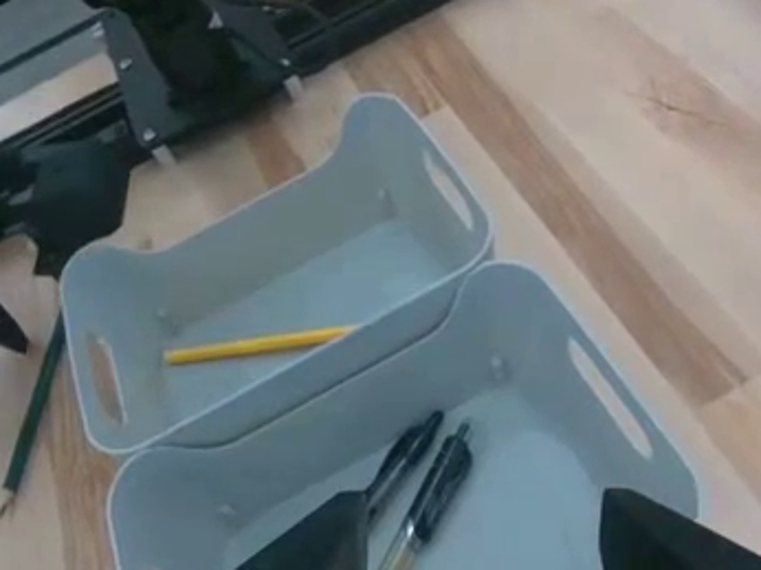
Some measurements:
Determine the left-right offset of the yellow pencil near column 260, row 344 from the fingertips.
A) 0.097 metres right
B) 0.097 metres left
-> B
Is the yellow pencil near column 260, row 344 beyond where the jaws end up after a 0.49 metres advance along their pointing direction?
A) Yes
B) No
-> B
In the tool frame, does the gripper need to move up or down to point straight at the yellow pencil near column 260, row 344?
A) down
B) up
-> A
